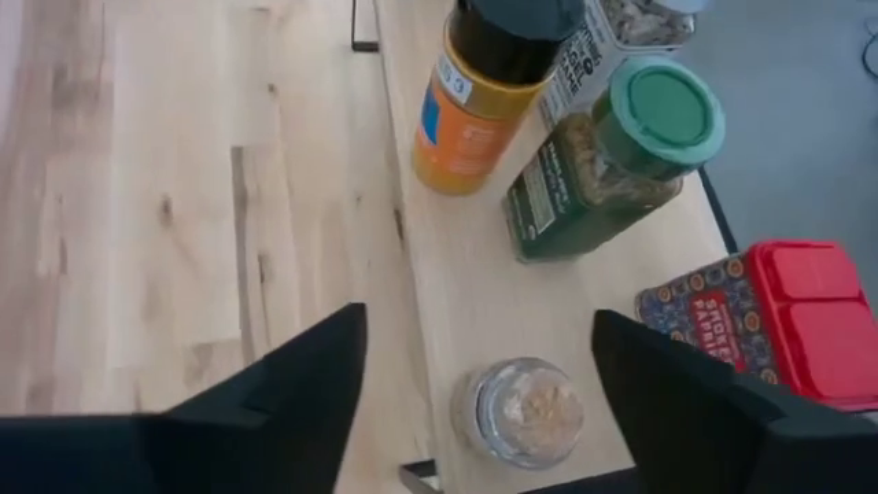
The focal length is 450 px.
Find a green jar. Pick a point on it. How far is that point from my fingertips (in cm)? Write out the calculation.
Where the fingertips would meet: pixel (484, 326), depth ≈ 10.9 cm
Green jar: pixel (611, 163), depth ≈ 15.9 cm
Ahead = object depth − fingertip depth = 15.9 − 10.9 = 5.0 cm
Right of the fingertips ≈ 5.0 cm
Down from the fingertips ≈ -5.0 cm
Total distance = √(ahead² + right² + down²) = √(5.0² + 5.0² + (-5.0)²) = 8.7 cm
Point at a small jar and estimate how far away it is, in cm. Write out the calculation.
Position in the image: (516, 405)
Edge pixels: (497, 458), (541, 360)
Span in pixels = √((541 − 497)² + (458 − 360)²) = 107 px
True span ≈ 3.8 cm
Distance = focal length × true span / span in pixels = 450 × 3.8 / 107 = 16.0 cm
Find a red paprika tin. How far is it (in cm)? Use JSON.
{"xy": [770, 308], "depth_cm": 16.5}
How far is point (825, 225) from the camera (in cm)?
156.7
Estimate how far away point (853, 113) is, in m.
1.814
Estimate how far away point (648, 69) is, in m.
0.156
